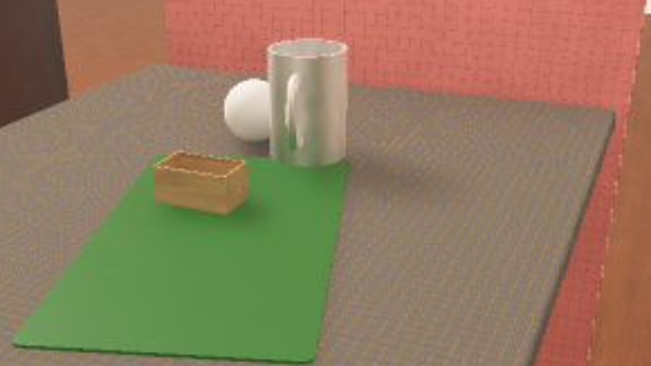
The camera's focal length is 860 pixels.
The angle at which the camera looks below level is 21°.
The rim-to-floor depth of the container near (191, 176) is 3.4 centimeters.
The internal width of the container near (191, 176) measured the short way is 4.0 centimeters.
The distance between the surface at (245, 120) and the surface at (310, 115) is 9.5 centimeters.
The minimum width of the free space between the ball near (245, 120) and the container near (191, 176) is 12.5 centimeters.
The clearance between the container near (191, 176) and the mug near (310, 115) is 6.1 centimeters.
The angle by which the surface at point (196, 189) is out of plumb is 0°.
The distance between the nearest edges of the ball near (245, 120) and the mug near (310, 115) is 0.7 centimeters.
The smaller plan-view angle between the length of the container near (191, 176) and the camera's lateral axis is 22°.
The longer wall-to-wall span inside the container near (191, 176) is 7.0 centimeters.
